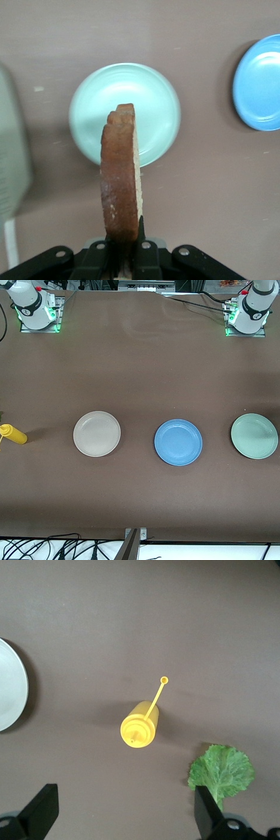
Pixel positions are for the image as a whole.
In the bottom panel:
<question>How far are the tips of the gripper jaws from the green lettuce leaf located at (221, 773)? (Unit: cm) Use a full sentence.</question>
<answer>The straight-line distance between the gripper tips and the green lettuce leaf located at (221, 773) is 32.3 cm.</answer>
